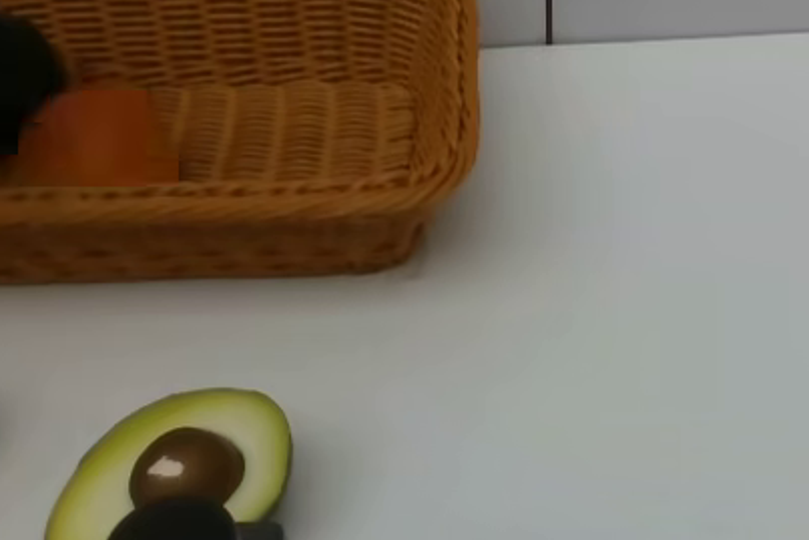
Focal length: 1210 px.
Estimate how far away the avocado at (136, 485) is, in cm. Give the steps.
Physical span: about 8.7 cm
Opposite edges: (50, 516), (288, 431)
Span in the image = sqrt((288 - 50)^2 + (516 - 431)^2) = 253 px
Depth = focal length * physical span / span in the image = 1210 * 8.7 / 253 = 41.6 cm
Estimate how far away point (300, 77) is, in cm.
64.7
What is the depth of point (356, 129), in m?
0.62
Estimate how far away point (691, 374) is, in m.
0.51
